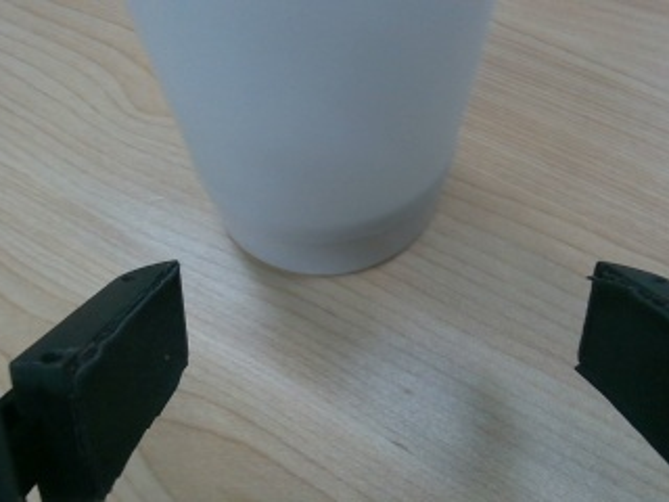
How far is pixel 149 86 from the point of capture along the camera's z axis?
0.20 m

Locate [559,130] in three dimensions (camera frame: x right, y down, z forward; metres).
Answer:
(0.088, -0.047, 0.175)

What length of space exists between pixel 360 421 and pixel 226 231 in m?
0.08

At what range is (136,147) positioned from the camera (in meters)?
0.18

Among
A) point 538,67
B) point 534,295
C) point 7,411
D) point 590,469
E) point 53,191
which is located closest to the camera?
point 7,411

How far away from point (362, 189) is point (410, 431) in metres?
0.07

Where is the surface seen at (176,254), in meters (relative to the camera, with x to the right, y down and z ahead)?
(-0.053, 0.001, 0.154)

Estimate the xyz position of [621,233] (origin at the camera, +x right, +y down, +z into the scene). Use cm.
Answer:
(9.7, -0.6, 15.1)

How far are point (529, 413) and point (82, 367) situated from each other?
0.11 meters

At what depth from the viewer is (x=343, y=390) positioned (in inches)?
5.12

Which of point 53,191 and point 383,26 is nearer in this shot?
point 383,26

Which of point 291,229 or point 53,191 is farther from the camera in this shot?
point 53,191

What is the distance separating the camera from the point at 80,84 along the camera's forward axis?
0.20m

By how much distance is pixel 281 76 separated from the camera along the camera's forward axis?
0.08 meters

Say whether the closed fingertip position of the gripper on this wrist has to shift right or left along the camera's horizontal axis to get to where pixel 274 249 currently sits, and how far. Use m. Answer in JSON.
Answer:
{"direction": "left", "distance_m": 0.029}

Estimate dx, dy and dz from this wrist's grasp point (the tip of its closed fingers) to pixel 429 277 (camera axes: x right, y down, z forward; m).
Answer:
(0.020, 0.002, 0.034)

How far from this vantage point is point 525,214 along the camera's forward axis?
15.7 cm

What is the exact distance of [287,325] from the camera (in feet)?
0.46

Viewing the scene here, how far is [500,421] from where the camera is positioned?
0.12m

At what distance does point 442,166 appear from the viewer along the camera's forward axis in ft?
0.42

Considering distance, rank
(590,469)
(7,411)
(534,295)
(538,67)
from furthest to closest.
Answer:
(538,67)
(534,295)
(590,469)
(7,411)

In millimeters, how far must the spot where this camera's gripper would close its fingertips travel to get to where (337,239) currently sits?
23

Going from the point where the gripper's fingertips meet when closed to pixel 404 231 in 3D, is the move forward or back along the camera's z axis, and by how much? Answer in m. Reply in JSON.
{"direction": "forward", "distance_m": 0.028}

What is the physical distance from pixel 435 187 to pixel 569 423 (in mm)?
76

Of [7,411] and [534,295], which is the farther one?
[534,295]

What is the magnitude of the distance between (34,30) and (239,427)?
21.3cm

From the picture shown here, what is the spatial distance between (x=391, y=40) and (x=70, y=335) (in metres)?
0.07
